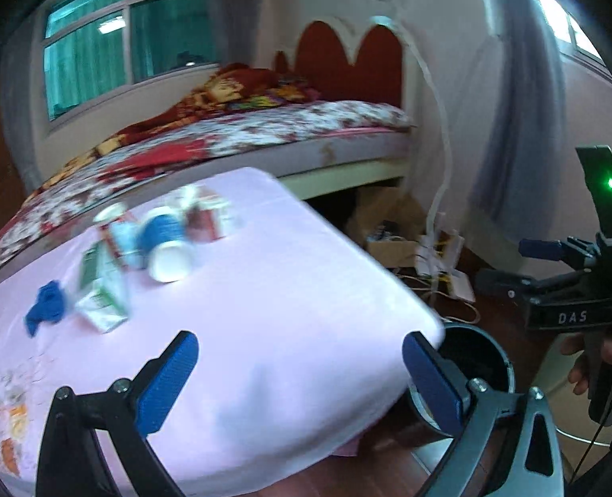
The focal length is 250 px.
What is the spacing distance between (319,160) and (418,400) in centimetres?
68.5

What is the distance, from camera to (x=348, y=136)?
74.2 cm

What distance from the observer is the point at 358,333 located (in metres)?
0.197

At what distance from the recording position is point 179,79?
4.594ft

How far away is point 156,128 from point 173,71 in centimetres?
77.0

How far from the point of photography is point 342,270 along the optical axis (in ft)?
0.852

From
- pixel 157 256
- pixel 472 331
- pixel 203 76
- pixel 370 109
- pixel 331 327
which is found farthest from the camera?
pixel 203 76

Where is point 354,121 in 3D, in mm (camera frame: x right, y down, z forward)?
(169, -440, 755)

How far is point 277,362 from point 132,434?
14.9cm

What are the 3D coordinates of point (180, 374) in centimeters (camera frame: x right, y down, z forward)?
(-5.3, 5.3, 8.4)

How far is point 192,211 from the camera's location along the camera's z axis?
0.318 metres

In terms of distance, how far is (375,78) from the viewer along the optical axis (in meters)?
0.890

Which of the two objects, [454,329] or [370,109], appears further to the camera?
[370,109]

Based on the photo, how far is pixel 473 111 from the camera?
0.623 meters

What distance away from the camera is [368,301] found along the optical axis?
224 mm

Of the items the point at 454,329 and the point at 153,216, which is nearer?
the point at 153,216

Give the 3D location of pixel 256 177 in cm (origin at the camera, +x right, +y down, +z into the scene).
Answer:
(-10.4, -15.0, 49.8)

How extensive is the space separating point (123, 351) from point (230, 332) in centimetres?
12.4

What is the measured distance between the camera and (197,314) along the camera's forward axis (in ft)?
0.728

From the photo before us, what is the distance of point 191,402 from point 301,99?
1489mm

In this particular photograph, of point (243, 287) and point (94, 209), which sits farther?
point (94, 209)

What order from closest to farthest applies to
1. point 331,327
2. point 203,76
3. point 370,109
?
1. point 331,327
2. point 370,109
3. point 203,76

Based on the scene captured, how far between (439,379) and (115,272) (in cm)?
36.0
